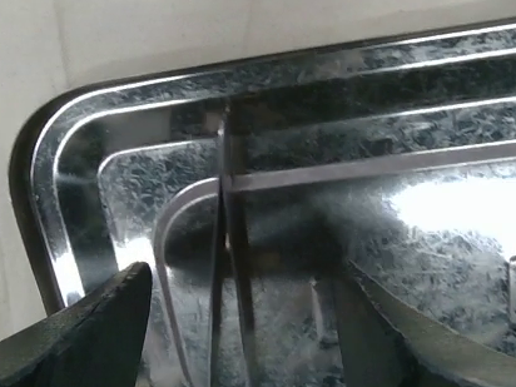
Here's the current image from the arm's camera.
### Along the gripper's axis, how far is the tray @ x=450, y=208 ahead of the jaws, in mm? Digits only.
10

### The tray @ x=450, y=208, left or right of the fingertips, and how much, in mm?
right by 62

